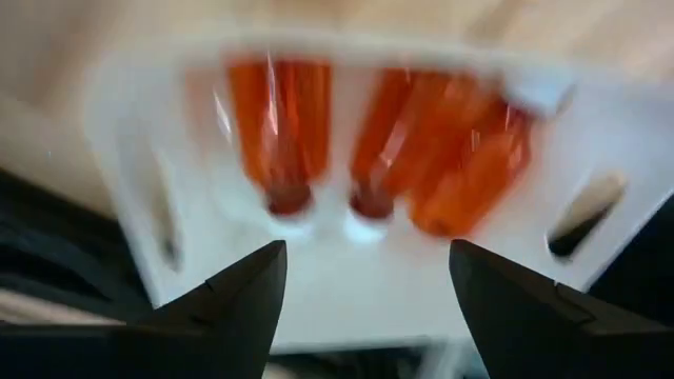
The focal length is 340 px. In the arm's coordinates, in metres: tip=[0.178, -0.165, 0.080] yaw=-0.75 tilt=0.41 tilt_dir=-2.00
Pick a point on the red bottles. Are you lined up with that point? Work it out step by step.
Red bottles: pixel (368, 137)
Spot straight below the gripper: (335, 112)
Error right in the picture ≈ 0.016 m
Error up in the picture ≈ -0.013 m
Picture right, in the arm's axes = (cos(yaw), sin(yaw)) = (cos(-0.75), sin(-0.75)) = (0.732, -0.682)
Picture up, in the arm's axes = (-sin(yaw), cos(yaw)) = (0.682, 0.732)
Move = error right × picture right + error up × picture up = 0.016 × (0.732, -0.682) + (-0.013) × (0.682, 0.732) = (0.003, -0.020) m
New position = tip + move = (0.178, -0.165) + (0.003, -0.020) = (0.181, -0.185) m
Distance to move = √(0.003² + (-0.020)²) = 0.02022 m
Lined up (within 0.02 m)? 0.02022 ≥ 0.02, so no
